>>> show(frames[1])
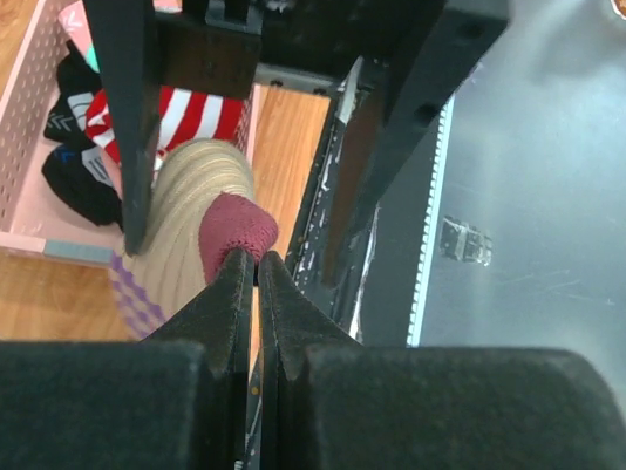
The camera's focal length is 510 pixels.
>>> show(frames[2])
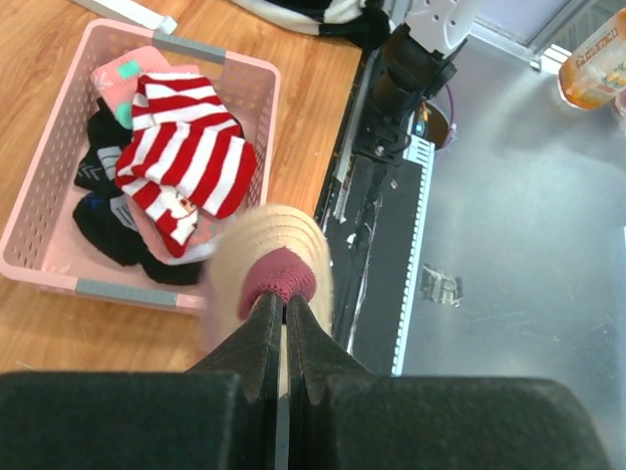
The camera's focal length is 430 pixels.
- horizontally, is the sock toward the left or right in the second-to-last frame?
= left
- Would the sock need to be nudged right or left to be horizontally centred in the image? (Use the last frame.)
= right
